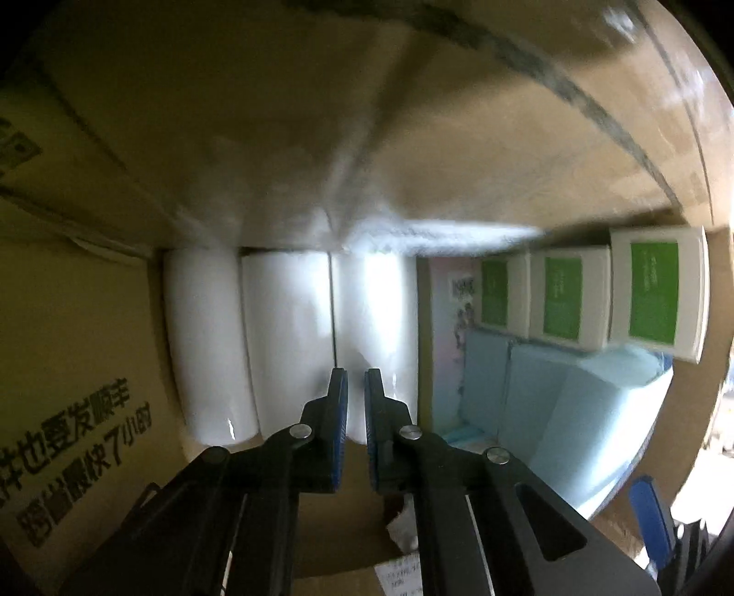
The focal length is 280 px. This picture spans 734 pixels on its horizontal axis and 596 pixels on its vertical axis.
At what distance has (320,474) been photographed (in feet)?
0.210

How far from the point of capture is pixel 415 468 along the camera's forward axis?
0.066m

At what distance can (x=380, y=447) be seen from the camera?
0.075m

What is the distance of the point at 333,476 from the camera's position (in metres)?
0.064

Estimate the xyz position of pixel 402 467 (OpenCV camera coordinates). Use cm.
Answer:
(1.1, 4.5, 6.8)

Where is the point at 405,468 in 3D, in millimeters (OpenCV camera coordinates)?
(12, 46, 68)

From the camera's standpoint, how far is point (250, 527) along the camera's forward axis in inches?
1.63

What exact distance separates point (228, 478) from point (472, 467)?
0.066m

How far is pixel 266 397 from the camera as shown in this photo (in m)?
0.143

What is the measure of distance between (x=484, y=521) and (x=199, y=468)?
77mm

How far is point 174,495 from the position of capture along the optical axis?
4.8 centimetres

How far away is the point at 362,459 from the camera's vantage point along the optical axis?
165 millimetres

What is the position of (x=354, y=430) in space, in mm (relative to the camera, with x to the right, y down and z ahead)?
(-4, 75, 156)

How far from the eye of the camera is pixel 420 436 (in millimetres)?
77
